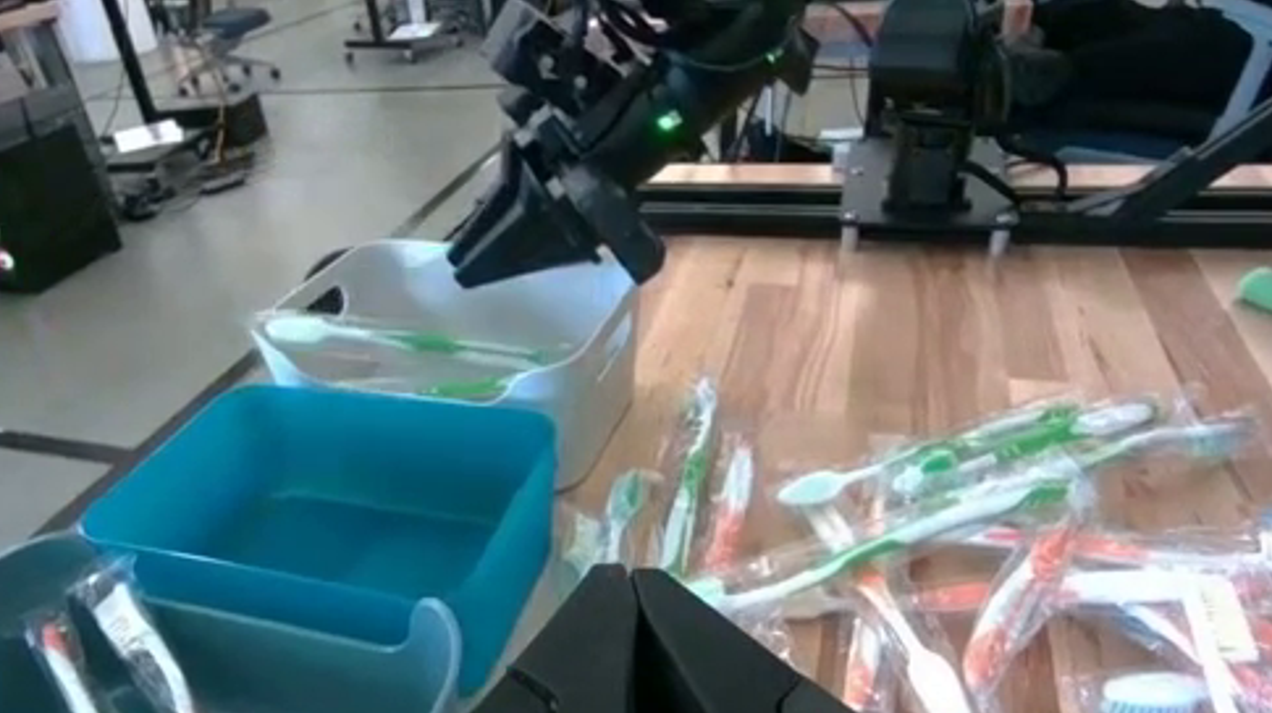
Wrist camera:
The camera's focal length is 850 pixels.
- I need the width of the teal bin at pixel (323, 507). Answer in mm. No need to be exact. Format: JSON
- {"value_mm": 199}
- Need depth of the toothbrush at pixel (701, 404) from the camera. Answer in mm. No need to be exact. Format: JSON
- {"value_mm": 502}
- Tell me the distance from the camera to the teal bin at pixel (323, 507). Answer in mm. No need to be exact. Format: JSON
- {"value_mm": 475}
